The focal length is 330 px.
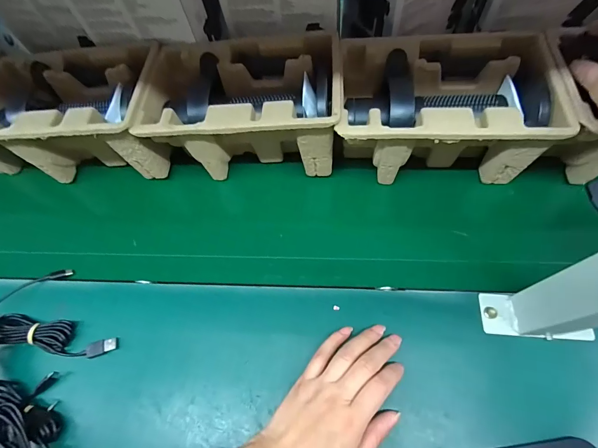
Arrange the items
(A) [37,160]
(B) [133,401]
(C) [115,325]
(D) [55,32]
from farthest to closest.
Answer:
(D) [55,32]
(A) [37,160]
(C) [115,325]
(B) [133,401]

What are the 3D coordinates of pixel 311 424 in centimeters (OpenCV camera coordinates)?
(1.0, 16.5, 26.9)

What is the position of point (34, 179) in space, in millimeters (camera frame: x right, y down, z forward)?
(-405, -68, 501)

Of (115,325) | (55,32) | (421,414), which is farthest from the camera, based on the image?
(55,32)

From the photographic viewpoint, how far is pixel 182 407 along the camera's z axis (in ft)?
1.069

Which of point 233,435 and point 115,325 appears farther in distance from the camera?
point 115,325

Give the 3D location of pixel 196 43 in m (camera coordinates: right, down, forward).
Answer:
(-0.127, -0.224, 0.406)

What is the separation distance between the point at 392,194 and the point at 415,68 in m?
0.160

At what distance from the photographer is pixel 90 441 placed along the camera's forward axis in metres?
0.317

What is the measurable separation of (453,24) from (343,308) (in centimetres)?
44.2

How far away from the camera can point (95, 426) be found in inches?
12.74

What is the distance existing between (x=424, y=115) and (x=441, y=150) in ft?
0.290

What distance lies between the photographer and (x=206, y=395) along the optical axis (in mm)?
328

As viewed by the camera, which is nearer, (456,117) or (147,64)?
(456,117)

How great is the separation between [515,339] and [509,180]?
185 millimetres

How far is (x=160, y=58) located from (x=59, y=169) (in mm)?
201

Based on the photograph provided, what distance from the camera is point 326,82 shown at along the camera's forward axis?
353mm

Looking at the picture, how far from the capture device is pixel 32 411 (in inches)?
12.57

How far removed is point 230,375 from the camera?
33.5 cm

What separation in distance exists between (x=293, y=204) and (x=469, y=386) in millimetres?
298

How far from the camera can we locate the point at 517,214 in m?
0.399

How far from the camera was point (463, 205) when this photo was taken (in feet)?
1.389

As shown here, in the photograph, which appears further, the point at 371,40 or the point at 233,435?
the point at 371,40
